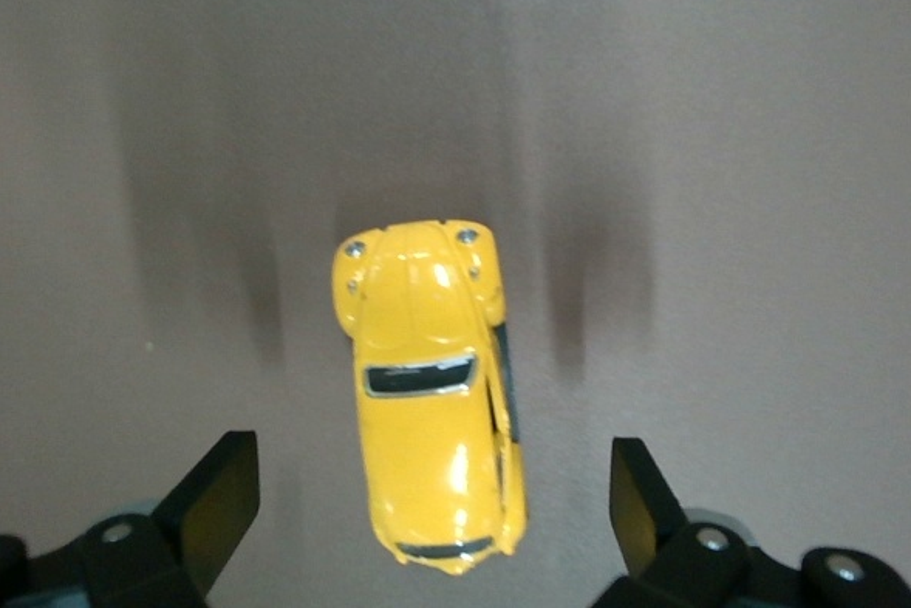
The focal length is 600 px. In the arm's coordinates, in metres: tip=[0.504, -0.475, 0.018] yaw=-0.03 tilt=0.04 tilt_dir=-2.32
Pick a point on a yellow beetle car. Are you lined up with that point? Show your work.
Yellow beetle car: at (429, 393)
Spot straight below the gripper: (435, 470)
Gap right in the image: about -0.001 m
Gap up in the image: about 0.025 m
Image right, in the arm's axes = (cos(yaw), sin(yaw)) = (cos(-0.03), sin(-0.03)) = (1.000, -0.030)
Image up, in the arm's axes = (-sin(yaw), cos(yaw)) = (0.030, 1.000)
Move = gap right * image right + gap up * image up = -0.001 * (1.000, -0.030) + 0.025 * (0.030, 1.000) = (0.000, 0.025) m
New position = tip + move = (0.504, -0.475) + (0.000, 0.025) = (0.504, -0.450) m
Length of the move = sqrt(0.000^2 + 0.025^2) = 0.025 m
Lined up (within 0.02 m)? 0.025 >= 0.02, so no
